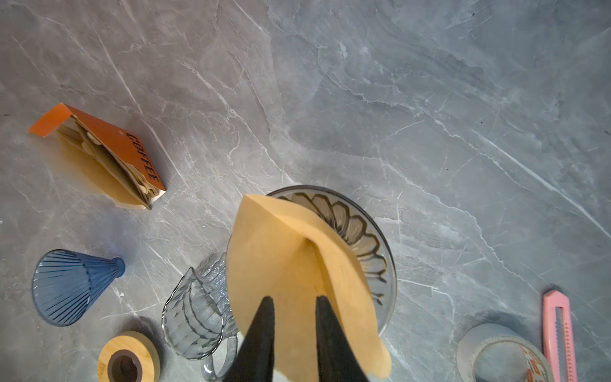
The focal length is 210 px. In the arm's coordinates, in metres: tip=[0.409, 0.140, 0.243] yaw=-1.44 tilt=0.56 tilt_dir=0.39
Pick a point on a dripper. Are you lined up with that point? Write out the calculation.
Dripper: pixel (73, 285)
Spot straight below the gripper: (320, 232)
Error right in the picture ≈ -0.365 m
Error up in the picture ≈ -0.074 m
Picture right, in the arm's axes = (cos(yaw), sin(yaw)) = (cos(-1.44), sin(-1.44)) = (0.130, -0.991)
Picture up, in the arm's axes = (-sin(yaw), cos(yaw)) = (0.991, 0.130)
Move = error right × picture right + error up × picture up = -0.365 × (0.130, -0.991) + (-0.074) × (0.991, 0.130) = (-0.121, 0.352) m
Target = tip + move = (0.409, 0.140) + (-0.121, 0.352) = (0.288, 0.492) m
Length of the move = √((-0.121)² + 0.352²) = 0.372 m
Lined up (within 0.02 m)? 0.372 ≥ 0.02, so no
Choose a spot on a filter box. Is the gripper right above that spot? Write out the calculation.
Filter box: pixel (108, 155)
Spot straight below the gripper: (320, 232)
Error right in the picture ≈ -0.288 m
Error up in the picture ≈ 0.103 m
Picture right, in the arm's axes = (cos(yaw), sin(yaw)) = (cos(-1.44), sin(-1.44)) = (0.130, -0.991)
Picture up, in the arm's axes = (-sin(yaw), cos(yaw)) = (0.991, 0.130)
Move = error right × picture right + error up × picture up = -0.288 × (0.130, -0.991) + 0.103 × (0.991, 0.130) = (0.065, 0.299) m
Target = tip + move = (0.409, 0.140) + (0.065, 0.299) = (0.474, 0.439) m
Length of the move = √(0.065² + 0.299²) = 0.306 m
Lined up (within 0.02 m)? 0.306 ≥ 0.02, so no
